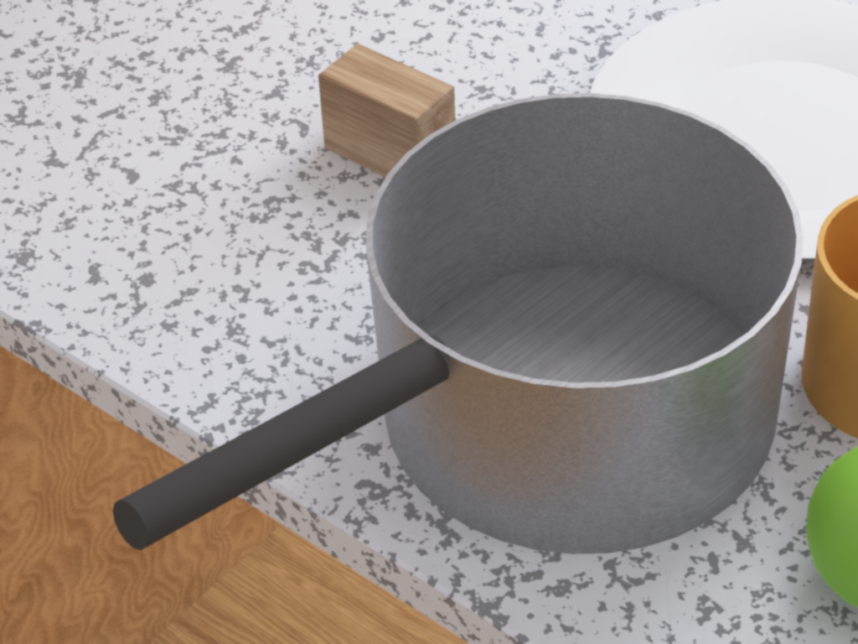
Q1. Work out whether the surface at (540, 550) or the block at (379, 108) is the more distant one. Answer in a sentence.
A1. Checking the surface at (540, 550) against the block at (379, 108), the farther from the camera turns out to be the block at (379, 108).

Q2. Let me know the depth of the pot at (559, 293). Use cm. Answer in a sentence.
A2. The pot at (559, 293) has a depth from the camera of 113 centimetres.

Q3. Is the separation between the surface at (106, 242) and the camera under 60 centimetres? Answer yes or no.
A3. No.

